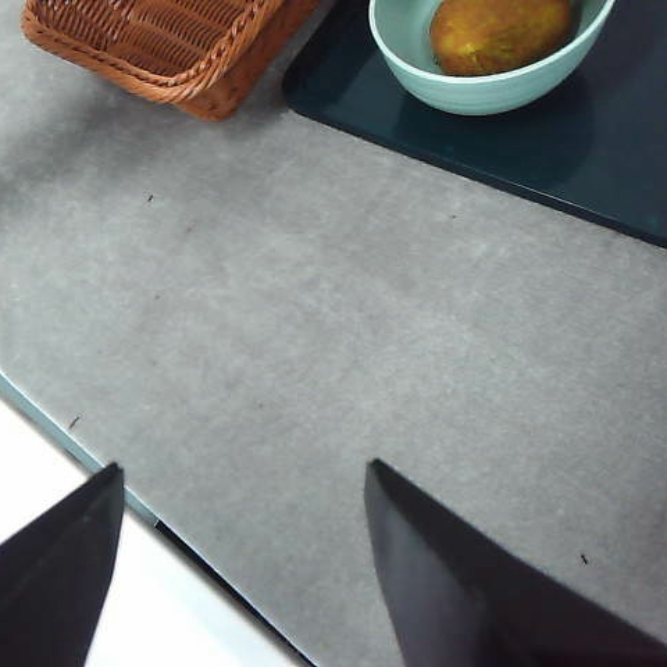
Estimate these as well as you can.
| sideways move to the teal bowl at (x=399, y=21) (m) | right: 0.09 |
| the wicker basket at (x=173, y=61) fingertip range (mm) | 407 |
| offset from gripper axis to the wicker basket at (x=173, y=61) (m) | left: 0.05 and up: 0.09 |
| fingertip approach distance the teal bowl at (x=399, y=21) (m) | 0.30 |
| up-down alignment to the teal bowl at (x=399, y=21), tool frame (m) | up: 0.11 |
